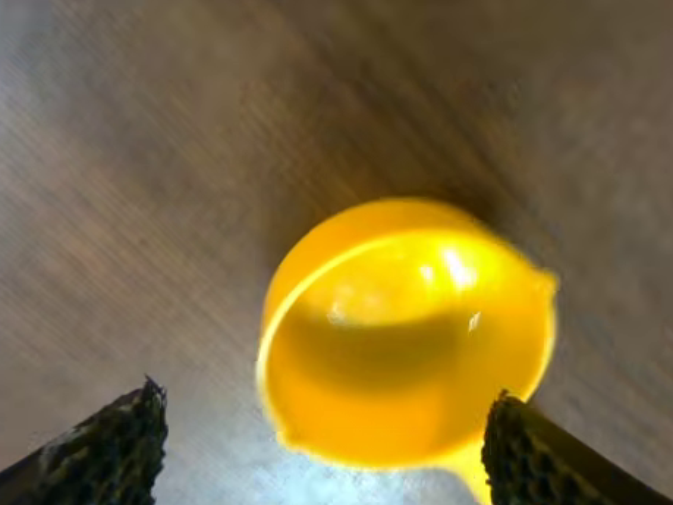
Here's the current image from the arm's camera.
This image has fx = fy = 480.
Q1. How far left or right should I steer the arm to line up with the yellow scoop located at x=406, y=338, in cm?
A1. 2.1cm right

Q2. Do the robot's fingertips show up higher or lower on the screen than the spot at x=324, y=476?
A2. higher

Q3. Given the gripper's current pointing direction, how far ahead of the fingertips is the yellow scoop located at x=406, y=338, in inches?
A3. ~1.4in

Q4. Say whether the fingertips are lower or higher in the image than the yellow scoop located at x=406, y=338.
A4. lower

